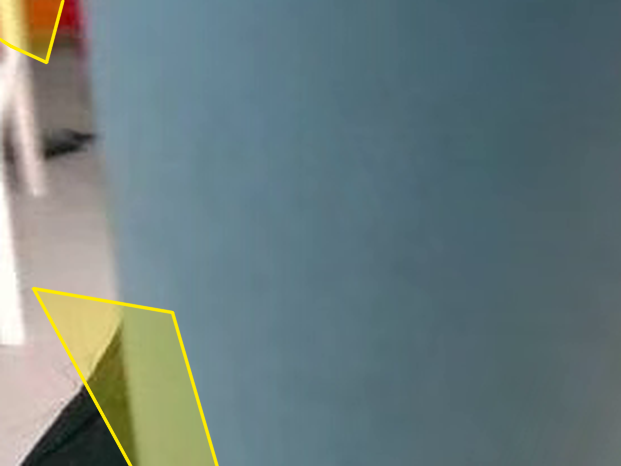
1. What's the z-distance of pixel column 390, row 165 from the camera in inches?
around 1.9 in
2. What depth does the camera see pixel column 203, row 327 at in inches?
around 2.2 in
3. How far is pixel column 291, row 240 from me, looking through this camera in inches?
around 2.0 in
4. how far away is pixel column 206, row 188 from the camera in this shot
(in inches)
around 2.1 in
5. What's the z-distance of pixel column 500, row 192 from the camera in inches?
around 1.9 in
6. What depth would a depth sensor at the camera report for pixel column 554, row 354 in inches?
around 2.0 in
